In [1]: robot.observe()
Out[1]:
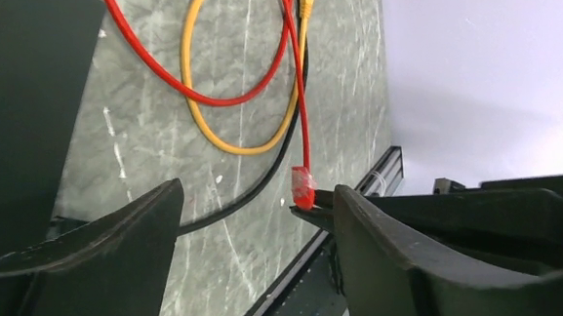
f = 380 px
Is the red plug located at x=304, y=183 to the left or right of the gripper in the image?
right
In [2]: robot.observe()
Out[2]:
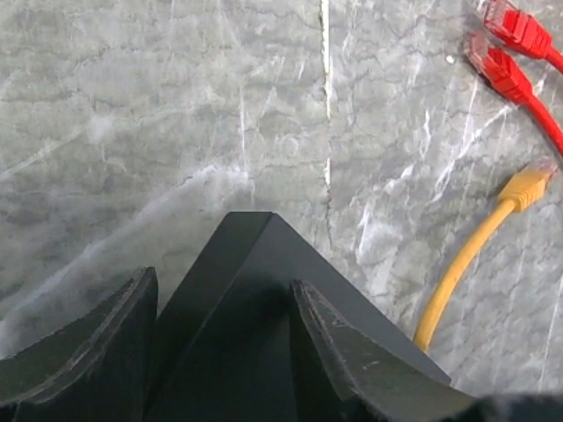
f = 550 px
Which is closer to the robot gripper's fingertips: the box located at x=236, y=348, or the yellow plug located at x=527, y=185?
the box
